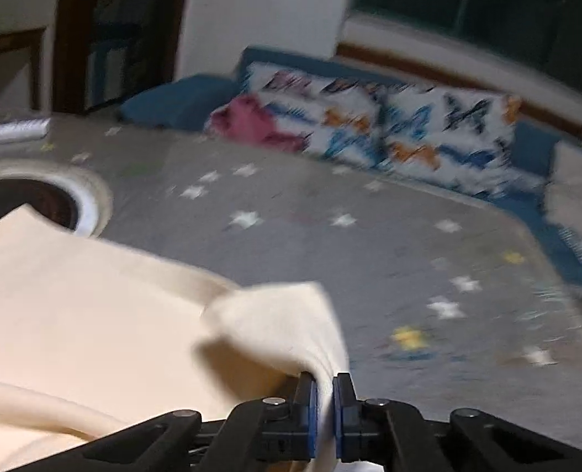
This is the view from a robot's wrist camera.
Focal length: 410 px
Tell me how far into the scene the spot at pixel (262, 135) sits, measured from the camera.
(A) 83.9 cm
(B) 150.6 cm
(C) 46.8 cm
B
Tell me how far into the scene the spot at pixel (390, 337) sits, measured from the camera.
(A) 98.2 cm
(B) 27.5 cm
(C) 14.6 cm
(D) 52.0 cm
B
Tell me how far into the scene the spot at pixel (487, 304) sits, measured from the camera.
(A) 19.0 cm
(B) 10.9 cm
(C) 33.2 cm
C
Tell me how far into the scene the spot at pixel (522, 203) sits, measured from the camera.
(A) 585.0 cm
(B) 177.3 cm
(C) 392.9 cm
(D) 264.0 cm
B
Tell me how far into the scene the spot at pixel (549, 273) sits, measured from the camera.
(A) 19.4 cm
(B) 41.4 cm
B
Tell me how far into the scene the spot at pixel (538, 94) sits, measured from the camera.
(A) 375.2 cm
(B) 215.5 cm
B
